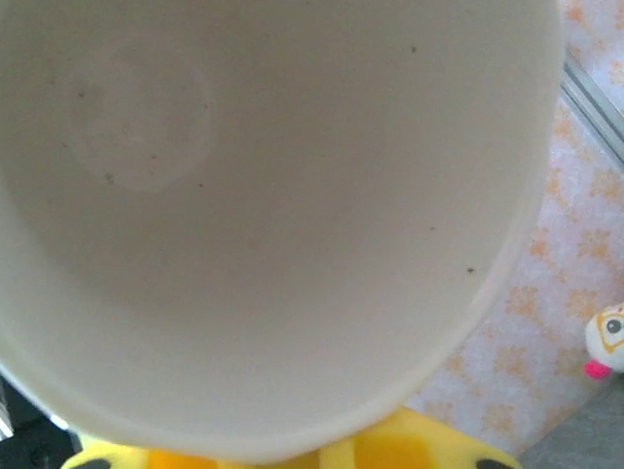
Weighing the spot at (409, 6) against the spot at (545, 402) for camera distance, the nearer is the spot at (409, 6).
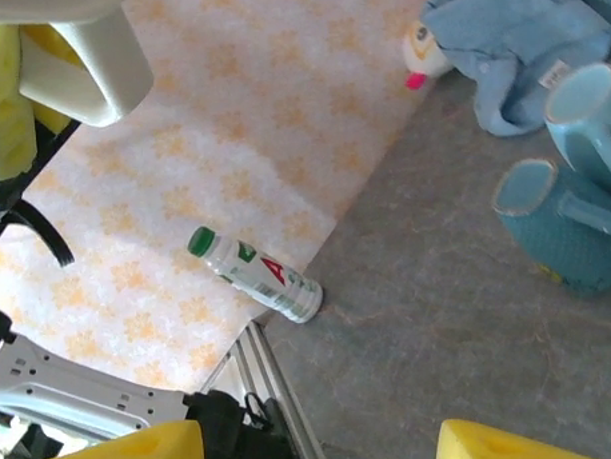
Weighing the spot at (595, 446) against the spot at (151, 138) for camera distance, the nearer is the spot at (595, 446).
